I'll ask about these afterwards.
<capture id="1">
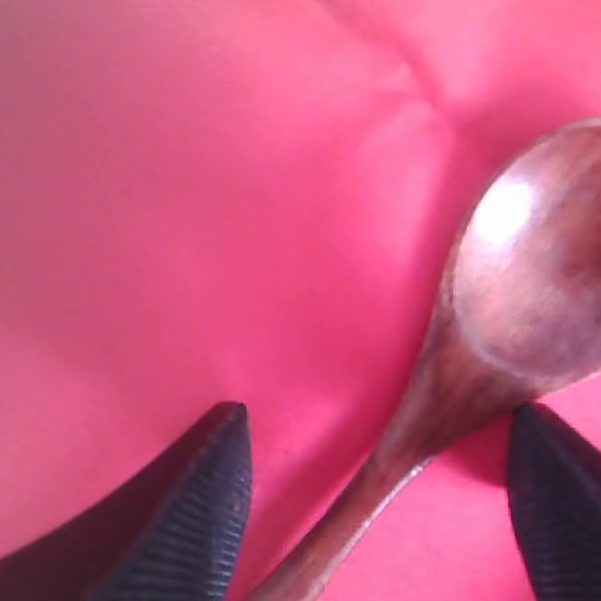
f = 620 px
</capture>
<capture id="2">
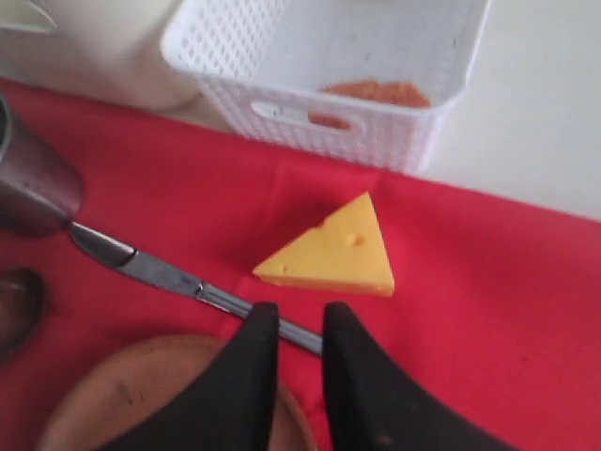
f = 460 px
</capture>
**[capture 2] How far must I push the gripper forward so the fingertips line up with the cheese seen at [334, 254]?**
10.4 centimeters

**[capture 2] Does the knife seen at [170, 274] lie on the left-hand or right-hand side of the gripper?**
Left

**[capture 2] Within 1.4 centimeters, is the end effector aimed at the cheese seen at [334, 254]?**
No

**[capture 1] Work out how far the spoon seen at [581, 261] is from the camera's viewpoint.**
11.6 centimeters

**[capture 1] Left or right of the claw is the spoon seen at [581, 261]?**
Right

